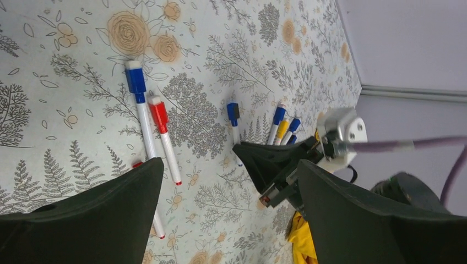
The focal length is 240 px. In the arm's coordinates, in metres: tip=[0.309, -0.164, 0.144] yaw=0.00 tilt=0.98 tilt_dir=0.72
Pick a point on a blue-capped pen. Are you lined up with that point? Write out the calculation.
Blue-capped pen: pixel (135, 80)
Where the gripper would land if it went straight down: (129, 126)
Gap right in the image ≈ 0.006 m
Gap up in the image ≈ 0.047 m
Image right, in the arm's axes = (cos(yaw), sin(yaw)) = (cos(0.00), sin(0.00)) = (1.000, 0.000)
Image up, in the arm's axes = (-sin(yaw), cos(yaw)) = (0.000, 1.000)
Move = gap right × image right + gap up × image up = 0.006 × (1.000, 0.000) + 0.047 × (0.000, 1.000) = (0.006, 0.047) m
New position = tip + move = (0.309, -0.164) + (0.006, 0.047) = (0.315, -0.117) m
Distance to move = √(0.006² + 0.047²) = 0.047 m
Lined up (within 0.02 m)? 0.047 ≥ 0.02, so no
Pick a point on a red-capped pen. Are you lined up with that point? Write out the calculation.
Red-capped pen: pixel (158, 113)
Where the gripper would land if it went straight down: (129, 126)
Gap right in the image ≈ 0.026 m
Gap up in the image ≈ 0.012 m
Image right, in the arm's axes = (cos(yaw), sin(yaw)) = (cos(0.00), sin(0.00)) = (1.000, 0.000)
Image up, in the arm's axes = (-sin(yaw), cos(yaw)) = (0.000, 1.000)
Move = gap right × image right + gap up × image up = 0.026 × (1.000, 0.000) + 0.012 × (0.000, 1.000) = (0.026, 0.012) m
New position = tip + move = (0.309, -0.164) + (0.026, 0.012) = (0.335, -0.152) m
Distance to move = √(0.026² + 0.012²) = 0.029 m
Lined up (within 0.02 m)? 0.029 ≥ 0.02, so no
